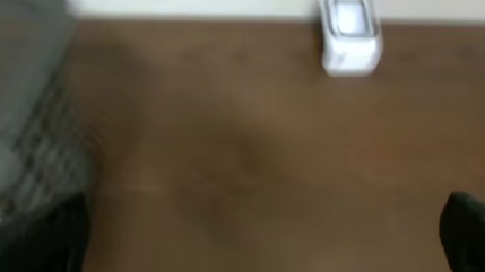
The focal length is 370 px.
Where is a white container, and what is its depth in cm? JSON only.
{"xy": [353, 31], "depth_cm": 62.8}
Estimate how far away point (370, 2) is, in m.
0.724
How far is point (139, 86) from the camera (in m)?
0.596
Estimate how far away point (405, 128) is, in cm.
59.2
